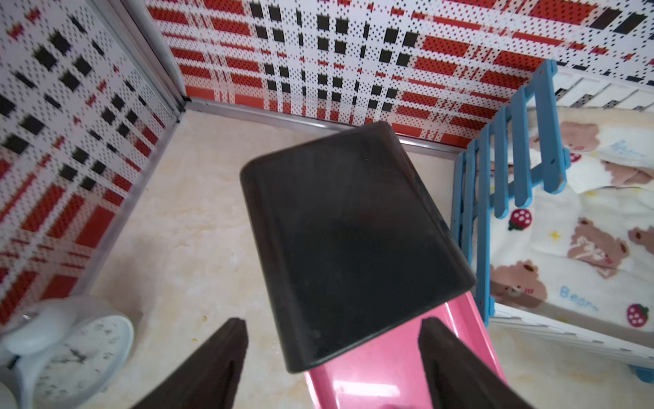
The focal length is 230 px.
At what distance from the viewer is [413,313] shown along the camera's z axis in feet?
0.64

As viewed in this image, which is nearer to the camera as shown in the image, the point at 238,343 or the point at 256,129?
the point at 238,343

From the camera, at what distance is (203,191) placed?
1.408 feet

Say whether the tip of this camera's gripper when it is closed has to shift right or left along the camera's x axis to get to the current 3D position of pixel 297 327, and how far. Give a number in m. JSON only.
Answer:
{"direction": "left", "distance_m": 0.027}

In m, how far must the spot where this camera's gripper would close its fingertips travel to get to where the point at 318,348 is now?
0.10

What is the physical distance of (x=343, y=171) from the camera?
0.793 feet

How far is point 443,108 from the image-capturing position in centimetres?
46.4

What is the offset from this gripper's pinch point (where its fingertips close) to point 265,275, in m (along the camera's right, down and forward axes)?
(-0.060, 0.013, 0.118)

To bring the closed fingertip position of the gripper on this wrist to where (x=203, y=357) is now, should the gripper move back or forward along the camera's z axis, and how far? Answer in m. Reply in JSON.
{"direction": "back", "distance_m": 0.022}

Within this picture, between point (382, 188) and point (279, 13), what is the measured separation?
0.33m

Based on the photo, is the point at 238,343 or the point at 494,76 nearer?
the point at 238,343

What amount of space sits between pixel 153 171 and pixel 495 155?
60.1 cm

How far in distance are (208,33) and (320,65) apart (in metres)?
0.21

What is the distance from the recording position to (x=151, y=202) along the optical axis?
416 millimetres

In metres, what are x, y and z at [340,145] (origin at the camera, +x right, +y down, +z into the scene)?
(0.011, -0.058, 0.253)

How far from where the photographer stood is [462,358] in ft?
0.23

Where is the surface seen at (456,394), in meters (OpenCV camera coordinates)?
(0.038, 0.055, 0.070)

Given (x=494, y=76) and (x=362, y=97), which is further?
(x=362, y=97)

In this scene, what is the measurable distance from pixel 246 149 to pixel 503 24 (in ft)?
1.50

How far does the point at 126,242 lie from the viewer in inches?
15.24

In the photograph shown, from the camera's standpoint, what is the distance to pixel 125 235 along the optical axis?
15.40 inches

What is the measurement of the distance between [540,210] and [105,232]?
2.436 feet

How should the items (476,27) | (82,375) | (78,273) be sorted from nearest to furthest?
(82,375) → (476,27) → (78,273)

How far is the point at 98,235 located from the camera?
0.43 metres

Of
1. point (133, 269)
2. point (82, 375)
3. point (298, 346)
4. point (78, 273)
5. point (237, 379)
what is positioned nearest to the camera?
point (237, 379)

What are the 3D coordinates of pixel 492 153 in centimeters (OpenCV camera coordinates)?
(25.9, -7.3, 36.8)

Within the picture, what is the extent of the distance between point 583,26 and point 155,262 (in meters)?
0.70
